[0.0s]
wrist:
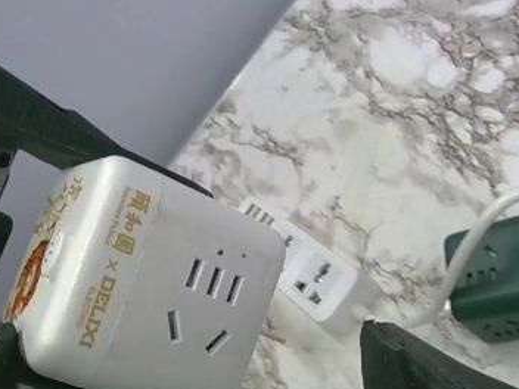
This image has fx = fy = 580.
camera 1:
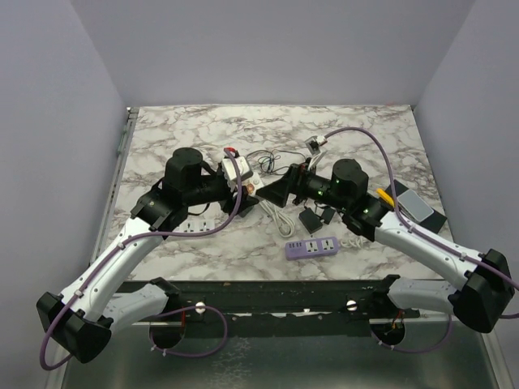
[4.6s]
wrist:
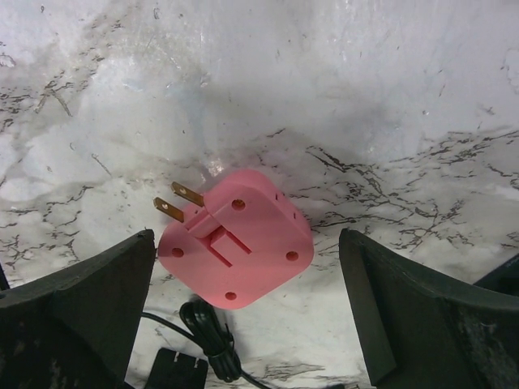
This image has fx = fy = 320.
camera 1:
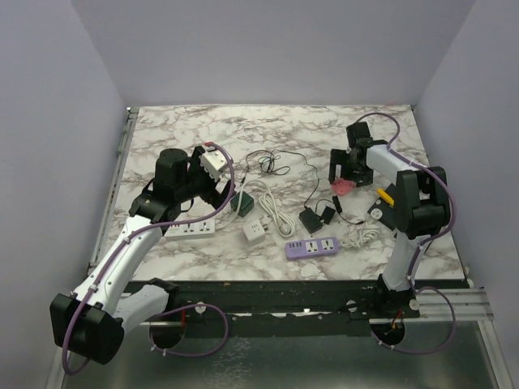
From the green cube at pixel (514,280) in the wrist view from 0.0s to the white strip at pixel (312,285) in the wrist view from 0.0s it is 6.2 inches.
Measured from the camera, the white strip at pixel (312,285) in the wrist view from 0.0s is 17.2 inches away.
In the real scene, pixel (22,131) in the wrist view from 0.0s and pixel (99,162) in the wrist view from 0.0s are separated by 1.3 inches, point to point.
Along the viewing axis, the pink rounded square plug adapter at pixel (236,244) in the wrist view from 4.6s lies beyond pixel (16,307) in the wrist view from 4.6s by 2.7 inches.
